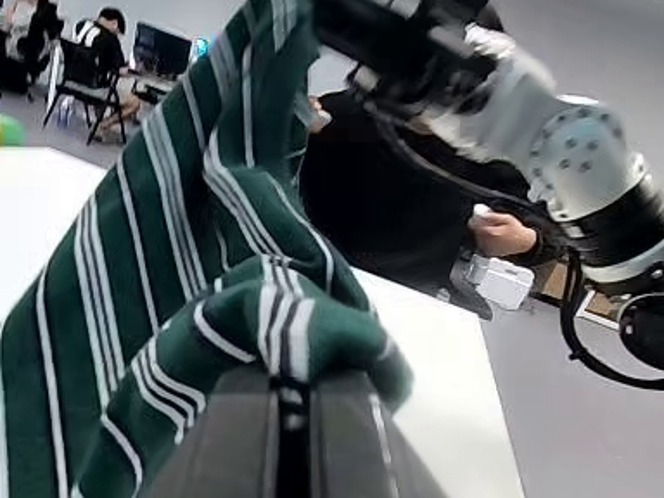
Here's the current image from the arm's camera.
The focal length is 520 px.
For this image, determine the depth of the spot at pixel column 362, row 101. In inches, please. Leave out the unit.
12.0
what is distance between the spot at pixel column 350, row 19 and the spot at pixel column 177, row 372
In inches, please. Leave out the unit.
8.8
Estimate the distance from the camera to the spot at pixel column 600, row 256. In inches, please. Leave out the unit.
14.3
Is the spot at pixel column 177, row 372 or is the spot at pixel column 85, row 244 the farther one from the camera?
spot at pixel column 85, row 244
